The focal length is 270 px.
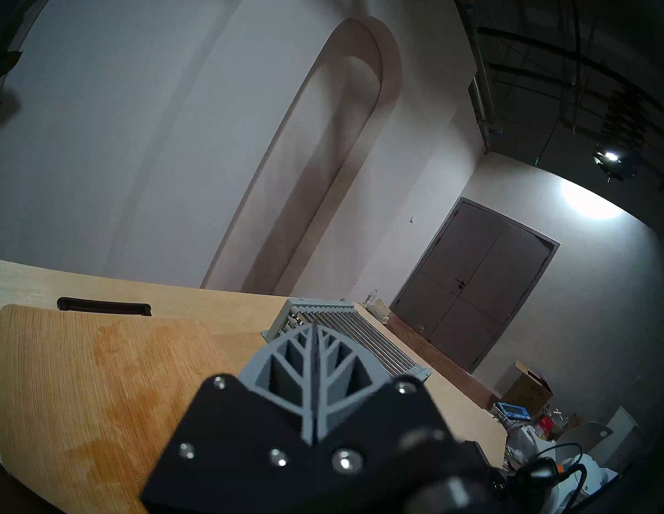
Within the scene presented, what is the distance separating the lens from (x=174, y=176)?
3.887 feet

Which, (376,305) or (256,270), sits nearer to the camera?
(256,270)

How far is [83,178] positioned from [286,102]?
42.96 inches

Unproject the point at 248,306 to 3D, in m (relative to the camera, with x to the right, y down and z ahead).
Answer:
(-0.168, 0.100, 0.527)

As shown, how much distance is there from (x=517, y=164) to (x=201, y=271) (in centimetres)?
460.4

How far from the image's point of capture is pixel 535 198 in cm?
363.3

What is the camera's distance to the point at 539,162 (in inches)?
154.44

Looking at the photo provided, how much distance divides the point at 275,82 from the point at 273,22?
0.940 ft

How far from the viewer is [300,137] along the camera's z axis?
5.781ft

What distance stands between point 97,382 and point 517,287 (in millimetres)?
4355

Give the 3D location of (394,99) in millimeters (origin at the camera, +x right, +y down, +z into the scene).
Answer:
(488, -1203, 1952)

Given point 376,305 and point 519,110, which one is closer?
point 376,305

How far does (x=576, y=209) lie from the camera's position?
3268 mm

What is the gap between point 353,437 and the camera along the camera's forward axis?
0.190 ft

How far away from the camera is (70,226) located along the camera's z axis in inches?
42.49

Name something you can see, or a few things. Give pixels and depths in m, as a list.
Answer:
- black bar (103, 307): 0.290 m

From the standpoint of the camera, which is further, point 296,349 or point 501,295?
point 501,295

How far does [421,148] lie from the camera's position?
2456 mm
